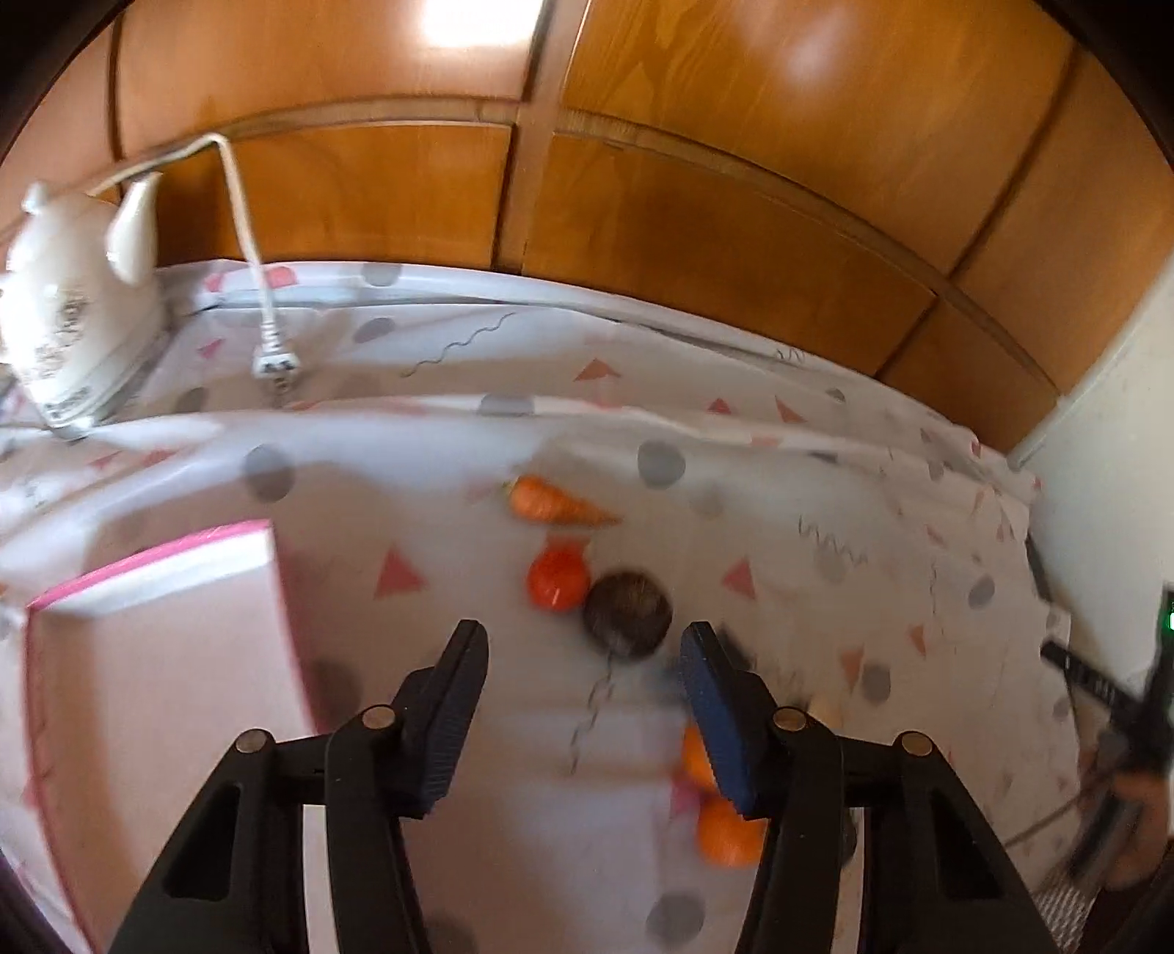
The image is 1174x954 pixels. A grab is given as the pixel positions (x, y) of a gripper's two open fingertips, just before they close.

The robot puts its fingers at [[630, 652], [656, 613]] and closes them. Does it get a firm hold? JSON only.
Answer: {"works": false, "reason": "too_narrow"}

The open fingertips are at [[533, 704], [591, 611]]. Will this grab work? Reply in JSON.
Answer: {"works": false, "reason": "finger_hits_object"}

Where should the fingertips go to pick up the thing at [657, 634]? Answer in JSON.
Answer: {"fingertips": [[558, 653], [646, 557]]}

